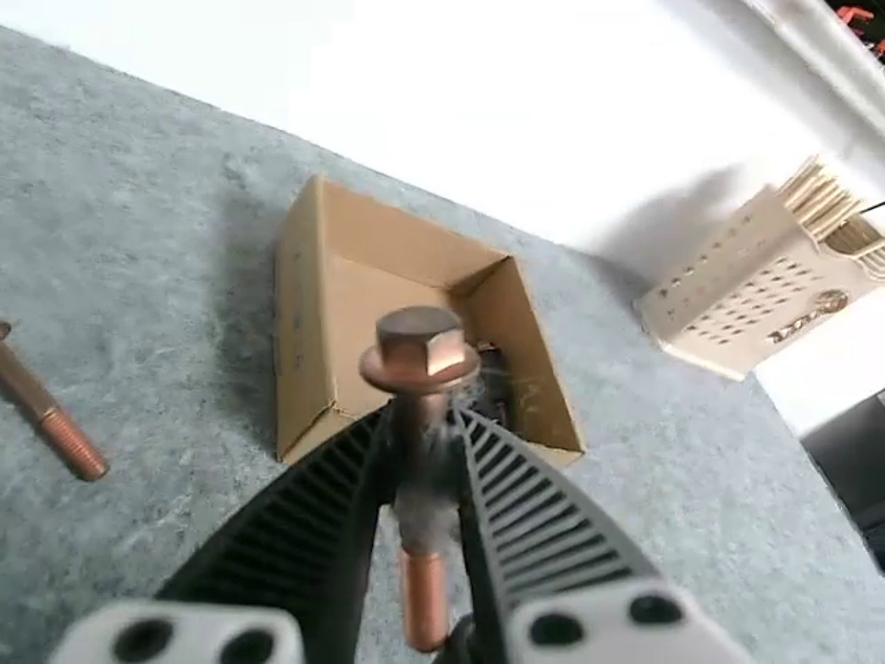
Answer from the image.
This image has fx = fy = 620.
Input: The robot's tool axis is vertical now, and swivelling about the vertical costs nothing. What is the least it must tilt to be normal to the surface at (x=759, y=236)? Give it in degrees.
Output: about 89 deg
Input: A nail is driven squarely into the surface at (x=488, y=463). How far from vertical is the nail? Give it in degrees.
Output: about 43 deg
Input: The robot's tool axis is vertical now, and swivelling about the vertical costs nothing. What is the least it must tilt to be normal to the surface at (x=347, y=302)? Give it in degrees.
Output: about 2 deg
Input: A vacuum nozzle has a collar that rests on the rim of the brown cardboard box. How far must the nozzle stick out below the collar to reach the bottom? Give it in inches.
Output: about 2 in
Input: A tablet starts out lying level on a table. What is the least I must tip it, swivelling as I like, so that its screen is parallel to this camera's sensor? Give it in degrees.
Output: about 56 deg
